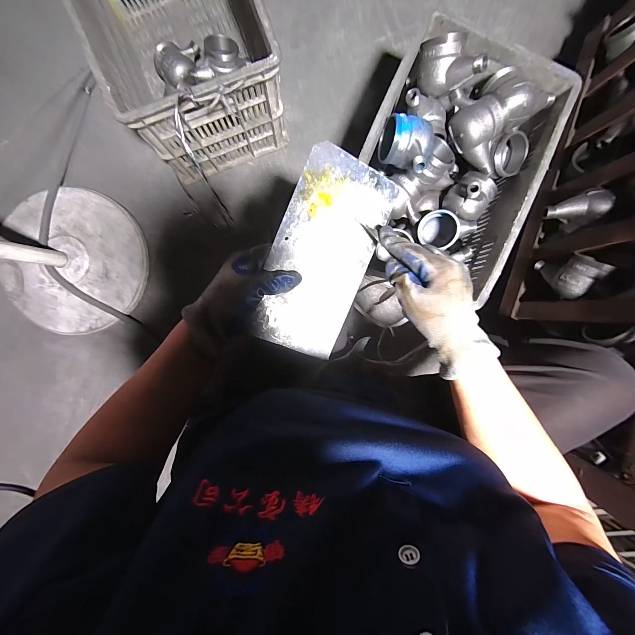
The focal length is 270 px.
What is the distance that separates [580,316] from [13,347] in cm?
135.5

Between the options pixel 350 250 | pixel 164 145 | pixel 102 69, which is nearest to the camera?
pixel 350 250

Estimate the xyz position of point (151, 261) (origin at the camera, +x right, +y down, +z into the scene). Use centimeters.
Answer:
(-45.1, -15.3, 73.9)

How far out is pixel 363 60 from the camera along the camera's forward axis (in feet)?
2.374

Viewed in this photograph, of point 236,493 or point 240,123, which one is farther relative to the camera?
point 240,123

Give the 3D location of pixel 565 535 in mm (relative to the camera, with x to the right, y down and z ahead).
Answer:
(198, 175, 217)

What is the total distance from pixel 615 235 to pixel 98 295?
1.124 m

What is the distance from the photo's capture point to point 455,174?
2.053ft

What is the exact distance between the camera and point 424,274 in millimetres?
278

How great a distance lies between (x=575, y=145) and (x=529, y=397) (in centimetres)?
59.9

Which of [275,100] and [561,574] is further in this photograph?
[275,100]

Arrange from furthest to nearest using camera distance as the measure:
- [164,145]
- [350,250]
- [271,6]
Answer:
[271,6] → [164,145] → [350,250]

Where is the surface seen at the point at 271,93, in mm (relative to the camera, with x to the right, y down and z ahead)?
(-93, -456, 552)

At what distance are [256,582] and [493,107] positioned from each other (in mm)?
698

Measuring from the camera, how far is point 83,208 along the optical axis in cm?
69.7

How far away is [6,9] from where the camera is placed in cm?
72.2

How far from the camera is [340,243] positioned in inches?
13.23

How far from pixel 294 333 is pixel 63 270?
719mm

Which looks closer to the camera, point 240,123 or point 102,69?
point 102,69

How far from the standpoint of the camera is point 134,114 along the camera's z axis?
0.475 metres

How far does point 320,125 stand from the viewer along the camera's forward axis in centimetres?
74.7

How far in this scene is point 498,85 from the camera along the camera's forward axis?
504 mm

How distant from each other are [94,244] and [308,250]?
27.02 inches
